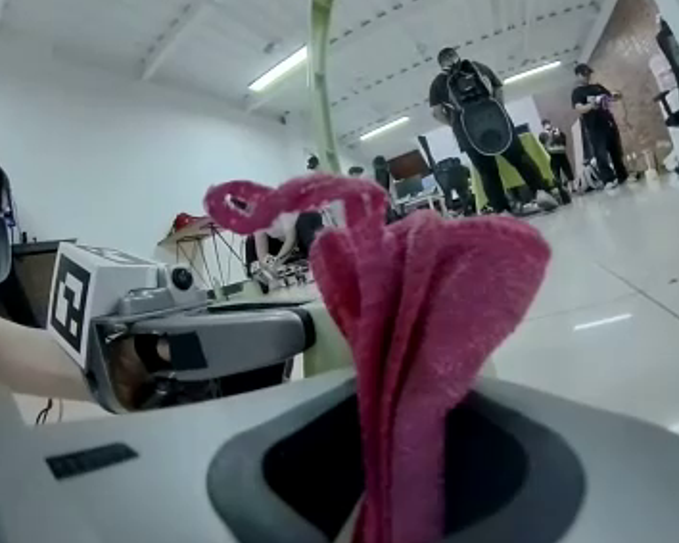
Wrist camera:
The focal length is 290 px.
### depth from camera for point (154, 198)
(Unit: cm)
301.6 cm

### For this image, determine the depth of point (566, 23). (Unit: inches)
108.4 in

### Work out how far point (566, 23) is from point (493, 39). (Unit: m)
1.416 m

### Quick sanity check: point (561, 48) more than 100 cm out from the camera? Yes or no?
Yes

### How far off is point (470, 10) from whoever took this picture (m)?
2.690 m

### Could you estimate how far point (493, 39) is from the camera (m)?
3.319 m

